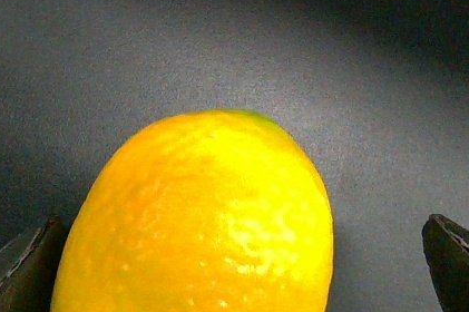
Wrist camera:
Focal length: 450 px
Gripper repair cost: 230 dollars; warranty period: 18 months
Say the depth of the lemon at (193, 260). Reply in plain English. Approximately 0.071 m.
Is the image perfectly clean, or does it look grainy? The image looks somewhat grainy, with speckled noise across the background.
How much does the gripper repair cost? 230 dollars
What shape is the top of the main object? The top of it is rounded, like a dome.
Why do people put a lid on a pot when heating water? A lid keeps the heat in, so the water boils faster.
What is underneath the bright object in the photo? It is on a plain dark grey surface.
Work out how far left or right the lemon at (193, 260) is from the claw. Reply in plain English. Roughly 0.009 m left for the lemon at (193, 260).
